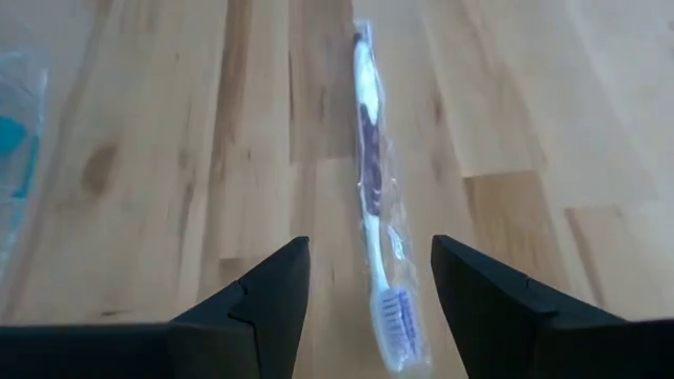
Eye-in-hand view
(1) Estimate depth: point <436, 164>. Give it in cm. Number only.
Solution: 18.0
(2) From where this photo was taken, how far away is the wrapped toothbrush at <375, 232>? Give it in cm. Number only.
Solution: 16.7
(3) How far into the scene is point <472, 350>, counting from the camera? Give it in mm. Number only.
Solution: 80
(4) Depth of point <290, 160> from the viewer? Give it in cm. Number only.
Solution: 18.8
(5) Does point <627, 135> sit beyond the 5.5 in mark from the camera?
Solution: Yes
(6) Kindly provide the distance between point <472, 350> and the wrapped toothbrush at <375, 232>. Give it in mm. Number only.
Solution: 90
